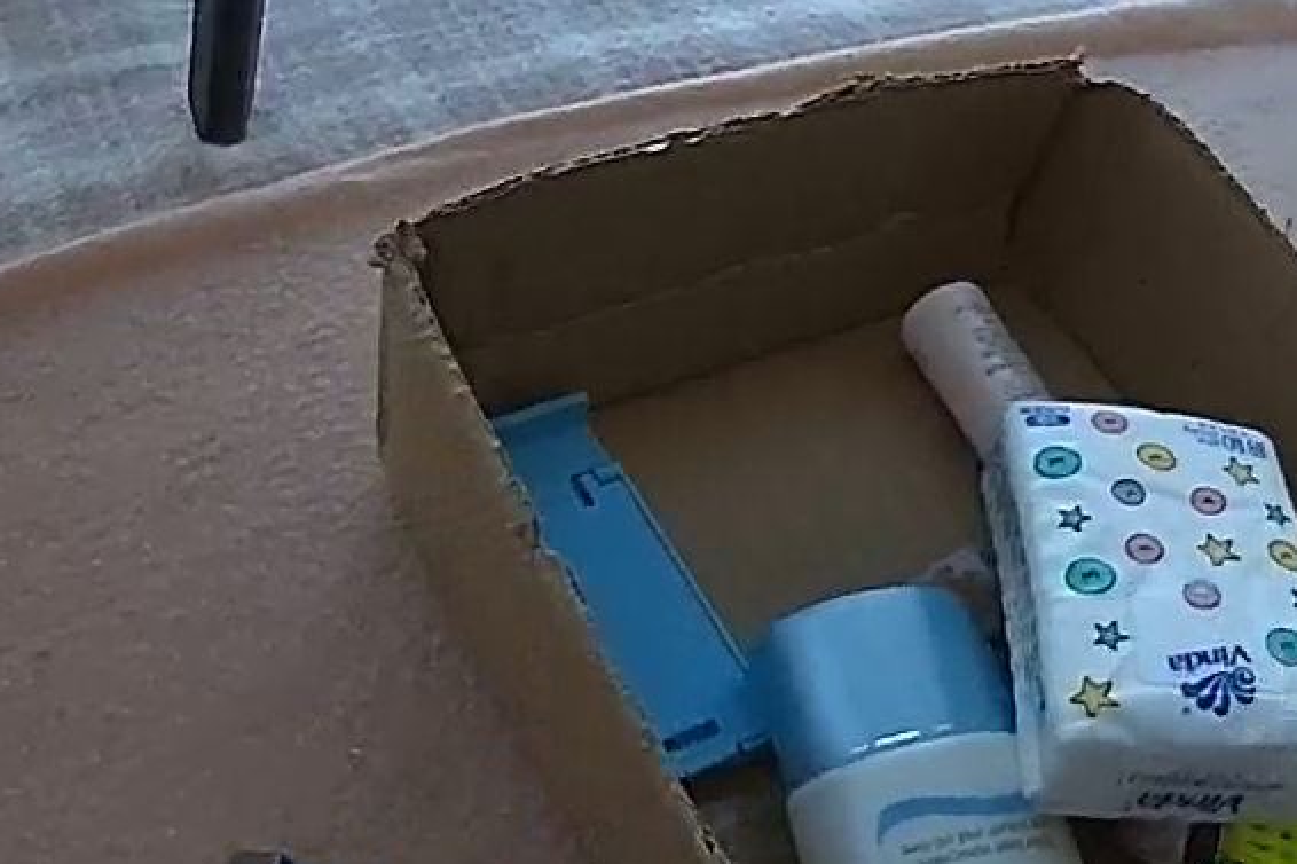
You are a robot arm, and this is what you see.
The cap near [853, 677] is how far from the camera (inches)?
8.9 in
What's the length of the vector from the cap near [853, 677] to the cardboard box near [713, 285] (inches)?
3.6 in
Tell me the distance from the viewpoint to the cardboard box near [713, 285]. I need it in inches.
11.0 in
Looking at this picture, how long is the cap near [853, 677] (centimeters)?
4.0 cm
